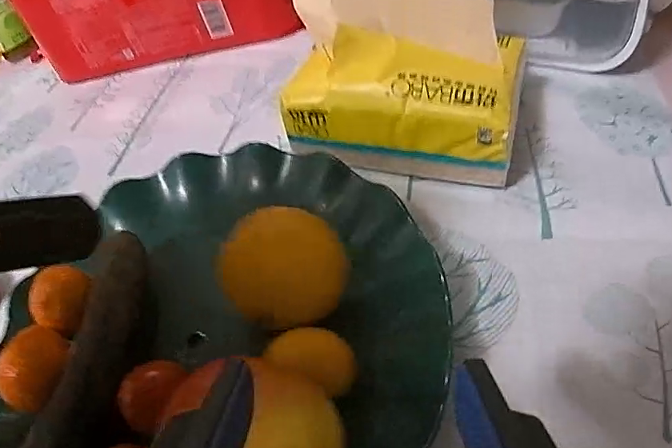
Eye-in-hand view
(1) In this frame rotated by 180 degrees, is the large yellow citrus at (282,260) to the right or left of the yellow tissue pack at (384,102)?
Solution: right
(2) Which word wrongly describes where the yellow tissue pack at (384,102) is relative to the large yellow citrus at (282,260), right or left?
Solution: left
